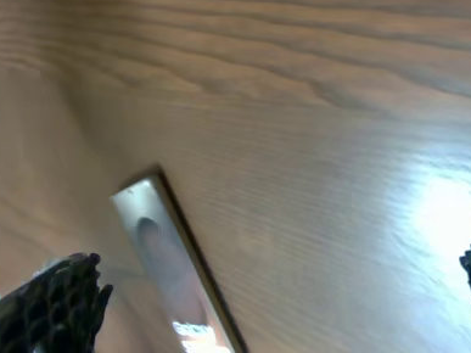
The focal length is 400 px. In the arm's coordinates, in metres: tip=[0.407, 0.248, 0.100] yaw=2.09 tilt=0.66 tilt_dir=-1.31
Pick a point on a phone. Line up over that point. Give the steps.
Phone: pixel (145, 202)
Where the gripper would land: (414, 159)
Gap right in the picture ≈ -0.200 m
Gap up in the picture ≈ -0.078 m
Picture right, in the arm's axes = (cos(yaw), sin(yaw)) = (cos(2.09), sin(2.09)) = (-0.496, 0.868)
Picture up, in the arm's axes = (-sin(yaw), cos(yaw)) = (-0.868, -0.496)
Move = gap right × picture right + gap up × picture up = -0.200 × (-0.496, 0.868) + (-0.078) × (-0.868, -0.496) = (0.167, -0.135) m
Target = tip + move = (0.407, 0.248) + (0.167, -0.135) = (0.574, 0.113) m
Length of the move = √(0.167² + (-0.135)²) = 0.215 m
Lined up before the move (within 0.02 m)? 0.215 ≥ 0.02, so no
